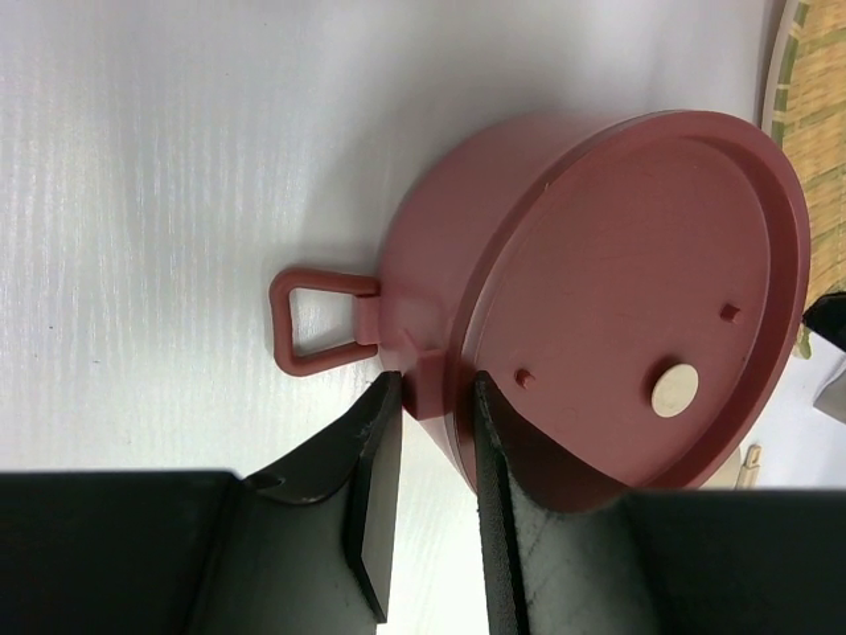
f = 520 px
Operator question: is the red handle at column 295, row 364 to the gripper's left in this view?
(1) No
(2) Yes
2
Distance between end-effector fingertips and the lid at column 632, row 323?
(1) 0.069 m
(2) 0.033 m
1
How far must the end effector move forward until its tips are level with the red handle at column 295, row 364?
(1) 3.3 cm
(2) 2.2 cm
2
